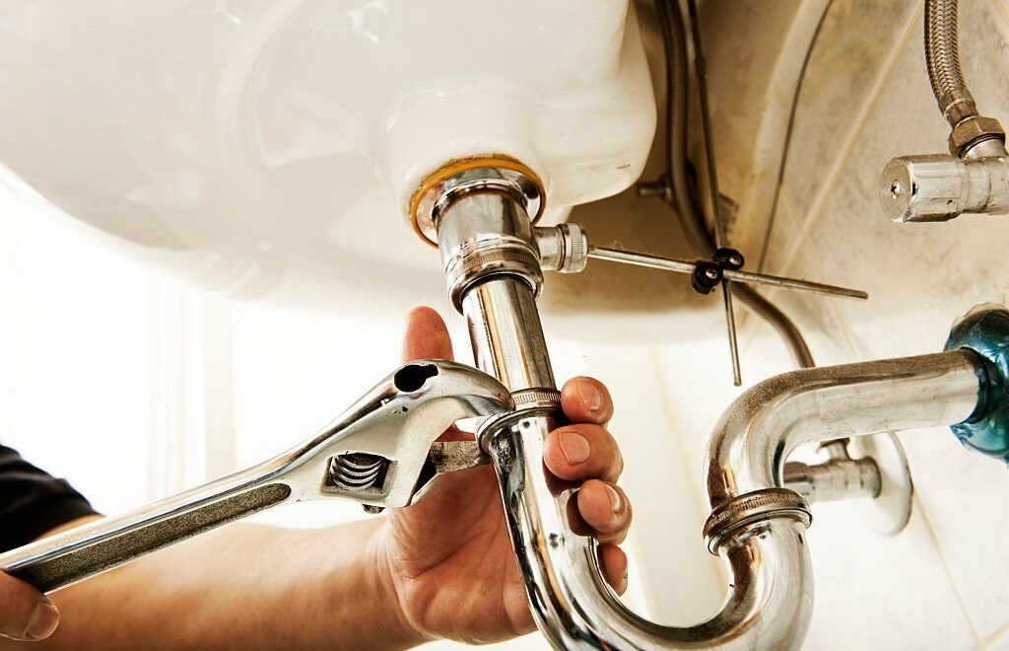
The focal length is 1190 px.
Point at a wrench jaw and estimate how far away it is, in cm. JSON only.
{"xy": [407, 433], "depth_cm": 46.7}
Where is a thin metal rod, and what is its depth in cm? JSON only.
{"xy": [725, 272], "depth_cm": 65.5}
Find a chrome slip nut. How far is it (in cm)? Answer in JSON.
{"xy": [754, 514], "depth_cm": 46.2}
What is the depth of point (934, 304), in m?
0.572
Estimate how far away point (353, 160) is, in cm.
59.1
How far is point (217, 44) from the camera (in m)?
0.528
